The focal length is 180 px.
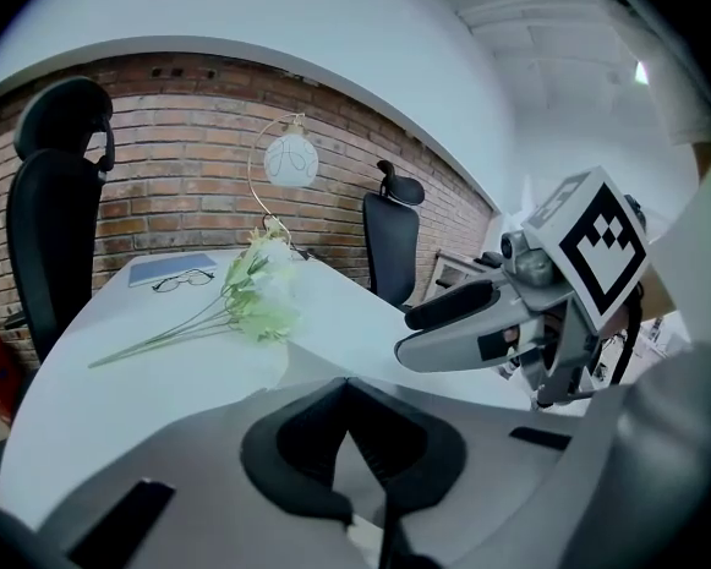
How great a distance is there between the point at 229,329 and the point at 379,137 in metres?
1.03

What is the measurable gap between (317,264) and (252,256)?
13.44 inches

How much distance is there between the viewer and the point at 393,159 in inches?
35.45

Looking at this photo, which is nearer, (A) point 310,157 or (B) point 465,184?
(A) point 310,157

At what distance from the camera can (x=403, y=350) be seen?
5.17 inches

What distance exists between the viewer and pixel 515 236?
126mm

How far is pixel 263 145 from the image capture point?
1.739ft

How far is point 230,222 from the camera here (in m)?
0.57

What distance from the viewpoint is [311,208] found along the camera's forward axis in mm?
744

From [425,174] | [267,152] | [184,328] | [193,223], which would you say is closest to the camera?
[184,328]

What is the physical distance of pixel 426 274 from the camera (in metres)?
1.60

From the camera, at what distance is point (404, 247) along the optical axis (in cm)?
87.7

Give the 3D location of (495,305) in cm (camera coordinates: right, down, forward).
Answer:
(9.8, 1.4, 11.3)

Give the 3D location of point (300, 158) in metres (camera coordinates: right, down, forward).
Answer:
(-0.120, -0.282, 0.356)

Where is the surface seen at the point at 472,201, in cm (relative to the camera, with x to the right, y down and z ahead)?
(124.9, -88.7, 170.0)

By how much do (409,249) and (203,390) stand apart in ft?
3.06

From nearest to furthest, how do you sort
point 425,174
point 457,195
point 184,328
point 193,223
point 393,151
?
point 184,328 → point 193,223 → point 393,151 → point 425,174 → point 457,195

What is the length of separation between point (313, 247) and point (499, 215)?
272.6 cm

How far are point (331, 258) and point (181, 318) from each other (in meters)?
0.73

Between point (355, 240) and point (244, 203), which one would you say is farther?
point (355, 240)

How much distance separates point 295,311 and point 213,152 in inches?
26.06

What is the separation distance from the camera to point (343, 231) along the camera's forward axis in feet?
2.91

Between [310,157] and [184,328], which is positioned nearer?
[184,328]
